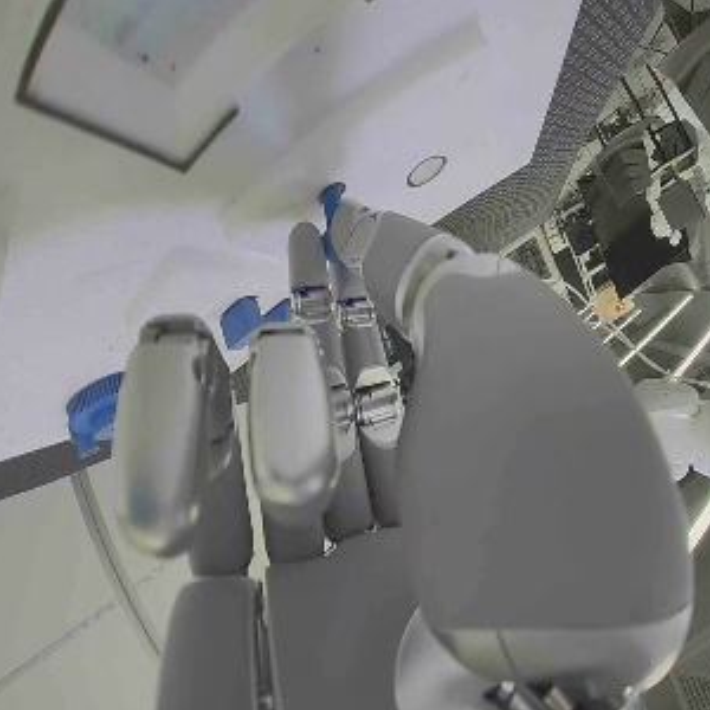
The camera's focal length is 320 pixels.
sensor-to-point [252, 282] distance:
17 cm
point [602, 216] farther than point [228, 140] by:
186 cm
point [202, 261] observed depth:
13 cm
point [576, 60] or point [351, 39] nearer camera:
point [351, 39]
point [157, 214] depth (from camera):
9 cm
